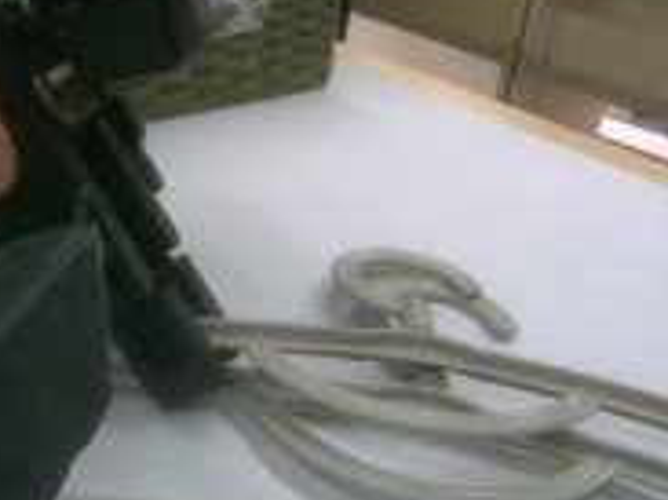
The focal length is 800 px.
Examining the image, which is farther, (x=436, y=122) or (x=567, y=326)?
(x=436, y=122)

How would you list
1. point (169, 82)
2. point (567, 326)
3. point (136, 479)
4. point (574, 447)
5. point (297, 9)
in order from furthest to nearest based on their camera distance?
1. point (297, 9)
2. point (169, 82)
3. point (567, 326)
4. point (574, 447)
5. point (136, 479)

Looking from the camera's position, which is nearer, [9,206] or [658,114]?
[9,206]

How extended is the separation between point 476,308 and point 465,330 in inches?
0.55

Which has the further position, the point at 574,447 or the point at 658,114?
the point at 658,114

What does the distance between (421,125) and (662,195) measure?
0.504 feet

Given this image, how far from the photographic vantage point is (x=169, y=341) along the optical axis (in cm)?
24.4

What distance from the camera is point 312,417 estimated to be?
26.6 centimetres

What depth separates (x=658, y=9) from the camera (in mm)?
1413

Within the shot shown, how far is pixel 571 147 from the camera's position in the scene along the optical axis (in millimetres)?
517

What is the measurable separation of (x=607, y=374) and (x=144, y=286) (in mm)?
180

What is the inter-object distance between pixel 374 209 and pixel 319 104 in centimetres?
15.1

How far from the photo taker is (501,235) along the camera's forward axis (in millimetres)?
398

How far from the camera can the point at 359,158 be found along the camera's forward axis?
18.03 inches

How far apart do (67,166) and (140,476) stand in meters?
0.093

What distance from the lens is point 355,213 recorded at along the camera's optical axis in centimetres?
40.0

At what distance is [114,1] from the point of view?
20.3 cm

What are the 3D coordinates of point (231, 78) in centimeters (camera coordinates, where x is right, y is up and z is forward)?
(-6.4, 10.9, 49.6)

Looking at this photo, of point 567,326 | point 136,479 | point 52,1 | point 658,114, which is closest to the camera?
point 52,1

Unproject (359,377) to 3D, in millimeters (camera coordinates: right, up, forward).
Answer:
(9, -45, 286)

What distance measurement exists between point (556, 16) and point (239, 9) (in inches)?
59.41

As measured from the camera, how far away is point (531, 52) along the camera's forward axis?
1.697 meters

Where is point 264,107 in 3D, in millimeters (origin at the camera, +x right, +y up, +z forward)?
(-45, 93, 513)
